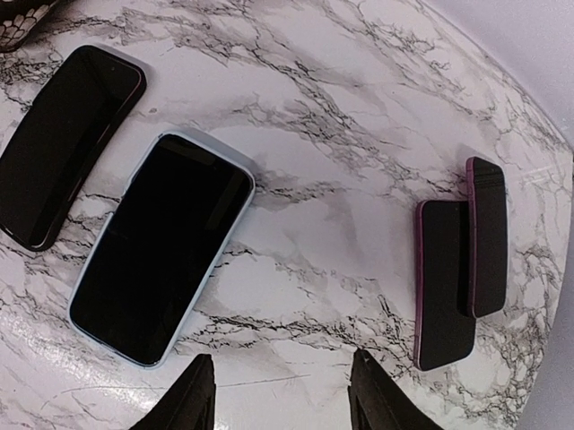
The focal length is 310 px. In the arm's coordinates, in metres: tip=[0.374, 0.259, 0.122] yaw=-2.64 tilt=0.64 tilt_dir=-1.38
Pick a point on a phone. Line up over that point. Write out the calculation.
Phone: pixel (55, 148)
Spot straight below the gripper: (245, 313)
Error right in the image ~ -0.139 m
Error up in the image ~ 0.109 m
Image right, in the arm's axes = (cos(yaw), sin(yaw)) = (cos(-2.64), sin(-2.64)) = (-0.877, -0.481)
Image up, in the arm's axes = (-sin(yaw), cos(yaw)) = (0.481, -0.877)
Move = error right * image right + error up * image up = -0.139 * (-0.877, -0.481) + 0.109 * (0.481, -0.877) = (0.174, -0.029) m
Target = tip + move = (0.374, 0.259) + (0.174, -0.029) = (0.548, 0.230) m
Distance to move = sqrt(0.174**2 + (-0.029)**2) = 0.176 m
Lined up before the move (within 0.02 m)? 0.176 >= 0.02, so no
